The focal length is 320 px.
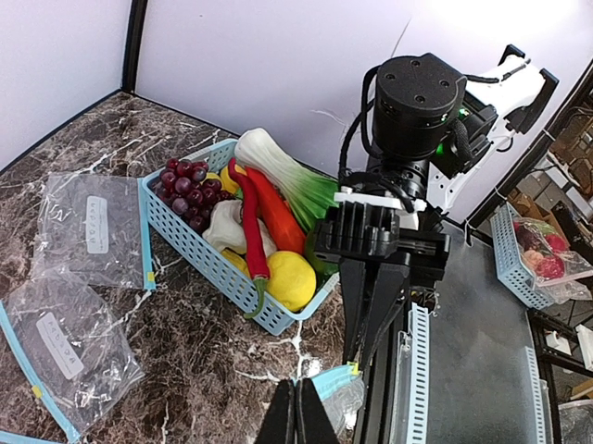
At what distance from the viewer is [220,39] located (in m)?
0.64

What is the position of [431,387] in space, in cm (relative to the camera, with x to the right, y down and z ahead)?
(23.4, 26.9, 43.7)

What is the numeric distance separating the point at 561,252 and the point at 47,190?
44.69 inches

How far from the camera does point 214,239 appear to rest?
1.298 ft

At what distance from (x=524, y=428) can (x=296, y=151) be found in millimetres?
838

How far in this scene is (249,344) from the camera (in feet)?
1.32

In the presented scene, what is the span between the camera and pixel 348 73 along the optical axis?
2.074ft

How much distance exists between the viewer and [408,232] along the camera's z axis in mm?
211

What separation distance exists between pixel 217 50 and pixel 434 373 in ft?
2.63

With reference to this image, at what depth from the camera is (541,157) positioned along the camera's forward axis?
58.2 centimetres

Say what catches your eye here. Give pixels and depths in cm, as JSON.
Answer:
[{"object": "leafy vegetable", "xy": [279, 166], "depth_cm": 43.2}, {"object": "thin red chili", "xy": [251, 232], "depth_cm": 40.0}, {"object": "blue basket", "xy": [186, 251], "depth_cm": 43.2}, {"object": "lemon", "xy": [292, 278], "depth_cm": 37.4}]

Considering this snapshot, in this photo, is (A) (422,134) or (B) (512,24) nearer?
(A) (422,134)

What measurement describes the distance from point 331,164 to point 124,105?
0.53 metres

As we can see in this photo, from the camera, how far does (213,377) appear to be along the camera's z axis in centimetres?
35.5

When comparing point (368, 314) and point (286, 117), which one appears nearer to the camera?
point (368, 314)

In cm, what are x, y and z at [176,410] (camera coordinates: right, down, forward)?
(-13.1, 21.8, 31.1)

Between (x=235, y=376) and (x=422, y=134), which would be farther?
(x=235, y=376)

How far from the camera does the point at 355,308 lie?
0.21 metres
